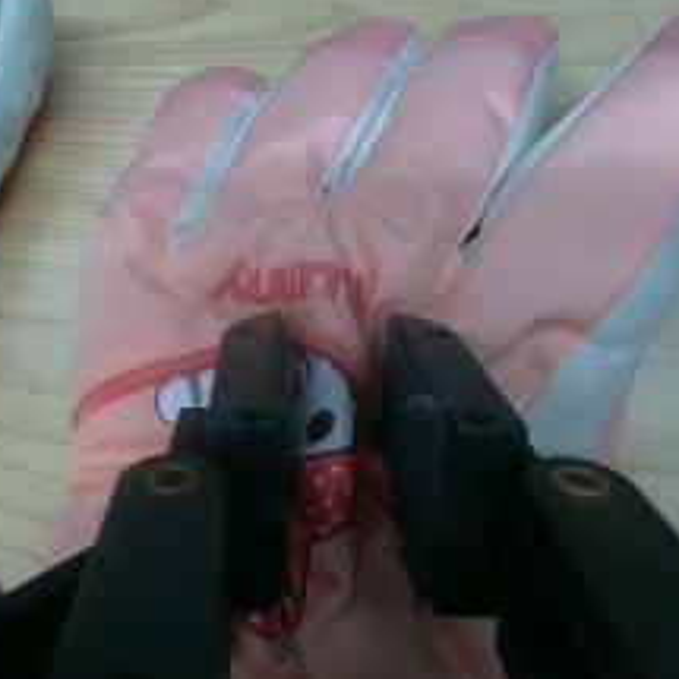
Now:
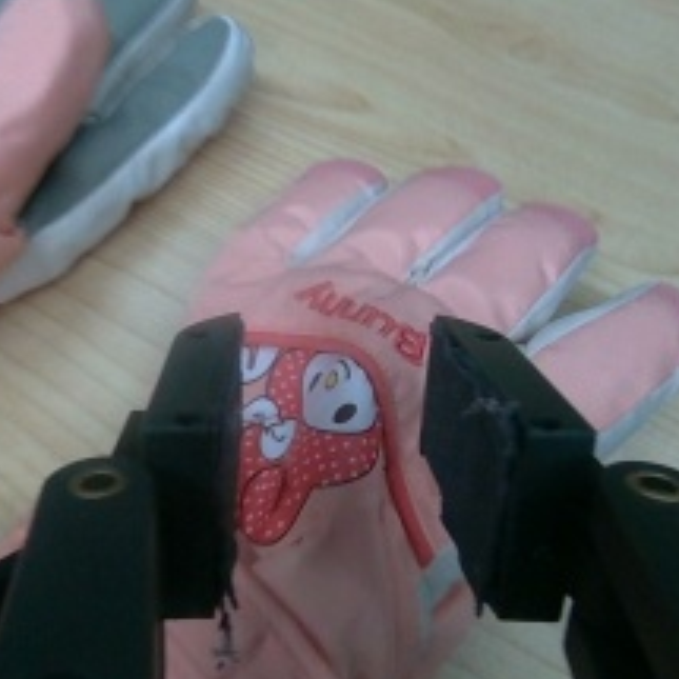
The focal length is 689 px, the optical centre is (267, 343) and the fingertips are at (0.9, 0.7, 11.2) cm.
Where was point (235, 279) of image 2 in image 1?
[118, 280]
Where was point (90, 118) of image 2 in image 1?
out of view
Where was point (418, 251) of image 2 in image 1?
[326, 156]
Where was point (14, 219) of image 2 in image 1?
out of view
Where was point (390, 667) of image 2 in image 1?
out of view
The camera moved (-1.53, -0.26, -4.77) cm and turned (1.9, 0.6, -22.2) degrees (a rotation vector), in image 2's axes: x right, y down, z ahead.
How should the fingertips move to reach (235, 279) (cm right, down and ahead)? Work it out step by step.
Same point in image 1: (118, 280)
Lens distortion: small
Corrected for the turn = (118, 280) rotated by (-1.9, -0.6, 22.2) degrees = (142, 249)
Disparity in x = 142 - 235 = -93 px
Pixels from centre = 142 - 267 = -125 px
Depth = (focal length · move right - pixels from centre · move ahead) / disparity = (689 · (-1.53) - (-125) · (-4.77)) / (-93) = (-1054.17 - 596.25) / (-93) = -1650.42 / (-93) = 17.7 cm
Right of the camera = (x - centre x) · depth / focal length = (235 - 267) · 17.7 / 689 = -0.8 cm
Down from the camera = (y - centre y) · depth / focal length = (279 - 343) · 17.7 / 689 = -1.6 cm
From the fingertips = (right, down, depth) - fingertips = (-0.8, -1.6, 17.7) - (0.9, 0.7, 11.2) = (-1.7, -2.3, 6.5) cm
Between the fingers? no
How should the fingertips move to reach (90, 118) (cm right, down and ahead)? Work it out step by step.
Same point in image 1: out of view, so can't triangulate
Estimated depth ≈ 19.3 cm
Right of the camera = (x - centre x) · depth / focal length = (90 - 267) · 19.3 / 689 = -5.0 cm
Down from the camera = (y - centre y) · depth / focal length = (118 - 343) · 19.3 / 689 = -6.3 cm
From the fingertips = (right, down, depth) - fingertips = (-5.0, -6.3, 19.3) - (0.9, 0.7, 11.2) = (-5.9, -7.0, 8.1) cm
Between the fingers? no
